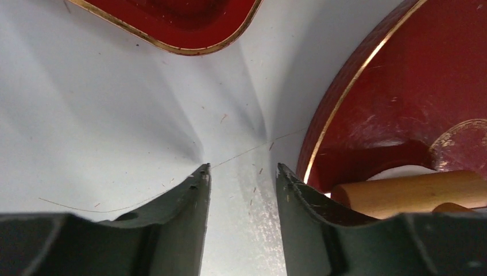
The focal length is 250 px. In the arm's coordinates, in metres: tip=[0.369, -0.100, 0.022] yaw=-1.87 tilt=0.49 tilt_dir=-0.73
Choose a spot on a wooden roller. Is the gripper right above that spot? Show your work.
Wooden roller: pixel (382, 198)
Where the gripper would land: (238, 160)
Gap right in the image ≈ 0.089 m
Gap up in the image ≈ -0.023 m
Image right, in the arm's axes = (cos(yaw), sin(yaw)) = (cos(-1.87), sin(-1.87)) = (-0.295, -0.956)
Image up, in the arm's axes = (-sin(yaw), cos(yaw)) = (0.956, -0.295)
Move = gap right · image right + gap up · image up = 0.089 · (-0.295, -0.956) + (-0.023) · (0.956, -0.295) = (-0.048, -0.078) m
New position = tip + move = (0.369, -0.100) + (-0.048, -0.078) = (0.321, -0.178) m
Length of the move = √((-0.048)² + (-0.078)²) = 0.092 m
Lined up (within 0.02 m)? 0.092 ≥ 0.02, so no
